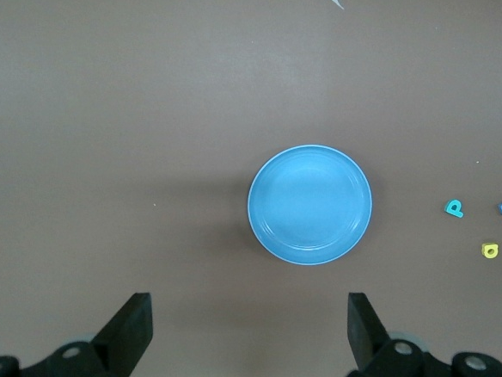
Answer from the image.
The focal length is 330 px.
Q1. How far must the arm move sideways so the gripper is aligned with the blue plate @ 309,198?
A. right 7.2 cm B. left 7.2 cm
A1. A.

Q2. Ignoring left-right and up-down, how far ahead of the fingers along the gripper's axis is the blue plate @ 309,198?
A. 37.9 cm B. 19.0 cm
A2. A.

